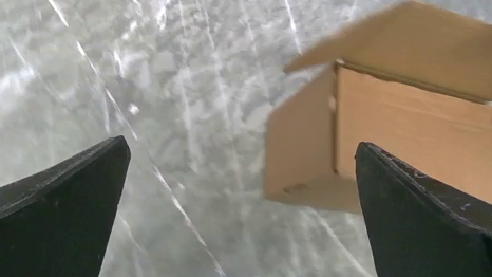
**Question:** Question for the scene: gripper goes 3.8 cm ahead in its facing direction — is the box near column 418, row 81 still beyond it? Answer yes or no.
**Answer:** Yes

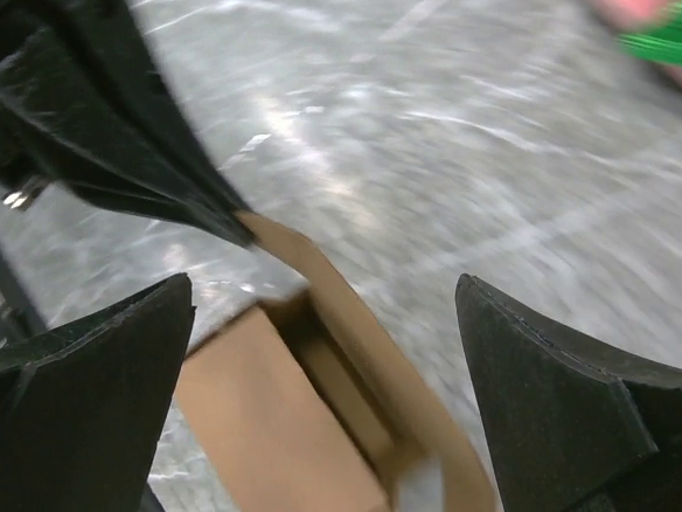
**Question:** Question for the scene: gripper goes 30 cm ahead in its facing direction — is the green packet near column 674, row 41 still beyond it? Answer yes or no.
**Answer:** No

